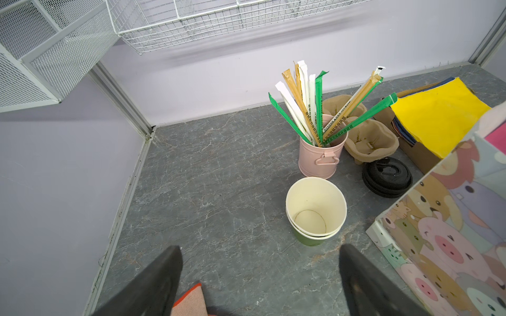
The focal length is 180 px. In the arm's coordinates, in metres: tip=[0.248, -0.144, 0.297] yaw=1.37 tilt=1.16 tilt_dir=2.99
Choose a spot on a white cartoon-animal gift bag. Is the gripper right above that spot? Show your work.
White cartoon-animal gift bag: pixel (451, 232)
Spot straight below the gripper: (275, 295)
Error right in the picture ≈ 0.195 m
Error up in the picture ≈ 0.038 m
Picture right, in the arm's axes = (cos(yaw), sin(yaw)) = (cos(1.37), sin(1.37)) = (0.199, 0.980)
Picture up, in the arm's axes = (-sin(yaw), cos(yaw)) = (-0.980, 0.199)
Move = error right × picture right + error up × picture up = 0.195 × (0.199, 0.980) + 0.038 × (-0.980, 0.199) = (0.002, 0.199) m
Goal = tip + move = (0.248, -0.144) + (0.002, 0.199) = (0.250, 0.055) m
Distance to move = √(0.002² + 0.199²) = 0.199 m
Lined up (within 0.02 m)? 0.199 ≥ 0.02, so no
